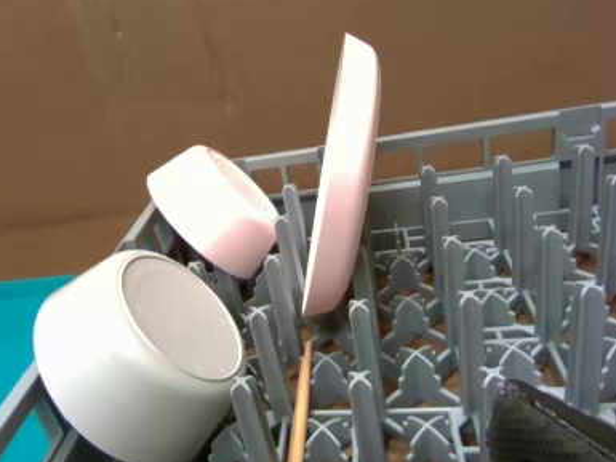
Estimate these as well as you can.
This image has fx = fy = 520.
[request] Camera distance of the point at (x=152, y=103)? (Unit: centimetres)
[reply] 59.3 centimetres
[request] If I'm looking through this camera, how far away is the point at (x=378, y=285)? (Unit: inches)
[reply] 16.8 inches
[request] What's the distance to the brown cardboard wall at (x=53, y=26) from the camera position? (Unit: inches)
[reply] 21.8 inches
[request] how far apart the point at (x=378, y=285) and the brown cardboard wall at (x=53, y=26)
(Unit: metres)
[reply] 0.462 metres
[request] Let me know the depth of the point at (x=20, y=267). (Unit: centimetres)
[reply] 58.2 centimetres
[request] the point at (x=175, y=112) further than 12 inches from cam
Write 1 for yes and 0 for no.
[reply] 1
